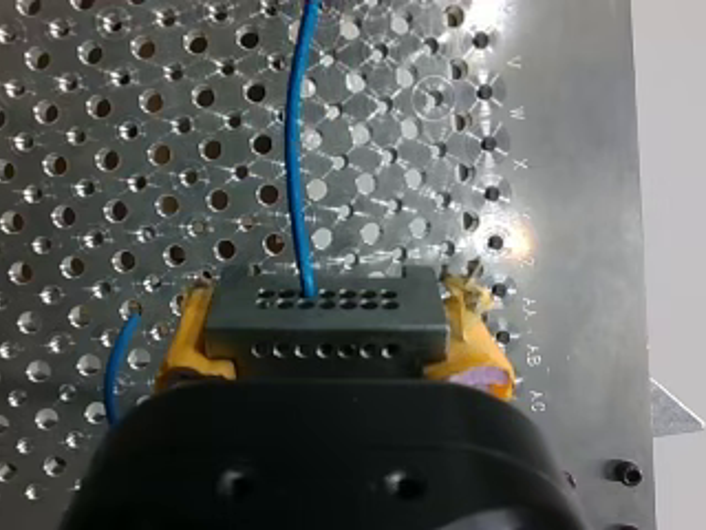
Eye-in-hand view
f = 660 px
- Euclidean the spot at (565,221)–the spot at (643,389) (meters): 0.081
- depth reading for the spot at (495,327) (meters): 0.280
- viewer distance to the spot at (437,182) (meters): 0.270
- the spot at (565,221) depth value (meters): 0.278
- measured distance the spot at (437,182) to the spot at (495,327) (meters): 0.066
